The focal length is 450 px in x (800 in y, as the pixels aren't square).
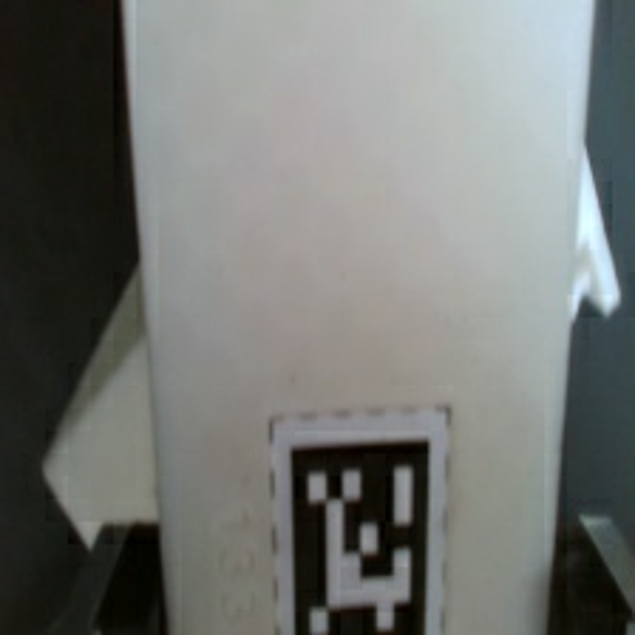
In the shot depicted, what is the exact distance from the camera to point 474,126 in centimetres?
6.0

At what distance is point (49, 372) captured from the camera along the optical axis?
0.236m

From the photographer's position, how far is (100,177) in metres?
0.218

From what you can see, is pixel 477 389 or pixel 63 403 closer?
pixel 477 389

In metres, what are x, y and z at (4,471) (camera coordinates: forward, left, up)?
(0.244, 0.173, -0.049)

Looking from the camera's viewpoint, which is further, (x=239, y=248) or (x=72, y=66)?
(x=72, y=66)

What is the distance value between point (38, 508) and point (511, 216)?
272 millimetres

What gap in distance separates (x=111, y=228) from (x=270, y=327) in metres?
0.190

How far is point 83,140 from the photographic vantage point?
0.702 ft

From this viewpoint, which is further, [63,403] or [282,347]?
[63,403]

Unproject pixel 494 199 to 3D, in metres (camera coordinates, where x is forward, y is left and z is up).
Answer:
(0.061, -0.023, 0.009)

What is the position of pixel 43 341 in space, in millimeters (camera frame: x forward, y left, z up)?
(232, 144, -8)

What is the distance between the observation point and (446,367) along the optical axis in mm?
64

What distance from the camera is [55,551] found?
0.256 meters

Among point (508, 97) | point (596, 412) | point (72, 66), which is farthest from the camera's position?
point (596, 412)

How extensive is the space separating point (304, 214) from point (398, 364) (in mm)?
18

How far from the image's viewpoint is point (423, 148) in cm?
6.0

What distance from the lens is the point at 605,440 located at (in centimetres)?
27.2

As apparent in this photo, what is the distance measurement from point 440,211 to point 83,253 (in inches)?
8.38

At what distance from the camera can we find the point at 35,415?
0.786 ft

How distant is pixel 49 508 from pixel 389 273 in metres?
0.257

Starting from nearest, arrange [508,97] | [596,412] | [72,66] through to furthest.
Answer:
[508,97]
[72,66]
[596,412]

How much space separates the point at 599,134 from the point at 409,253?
0.724ft
